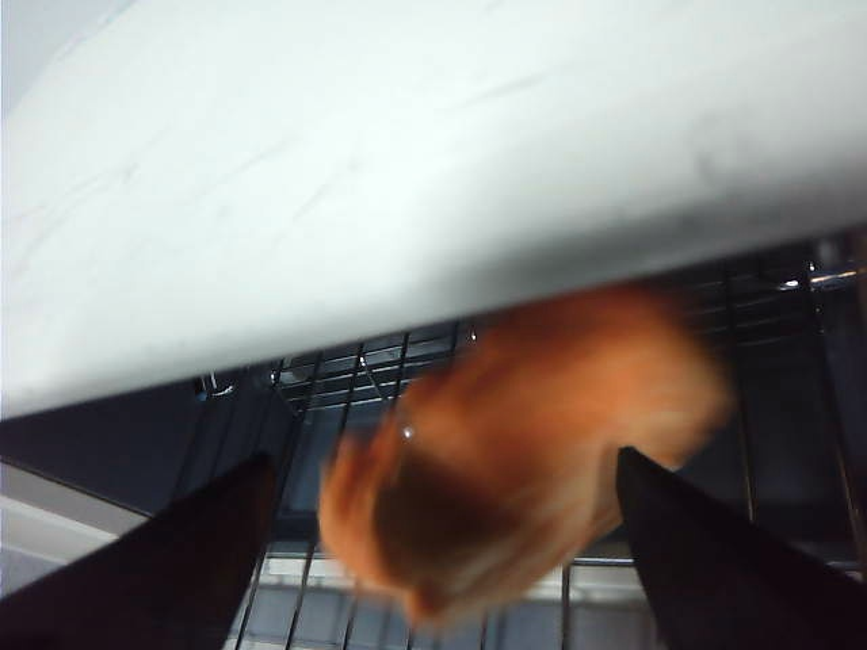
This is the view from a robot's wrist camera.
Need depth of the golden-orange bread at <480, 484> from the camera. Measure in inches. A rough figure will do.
about 5 in
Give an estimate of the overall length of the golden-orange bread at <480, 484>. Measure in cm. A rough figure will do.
about 9 cm
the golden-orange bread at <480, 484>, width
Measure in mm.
about 51 mm
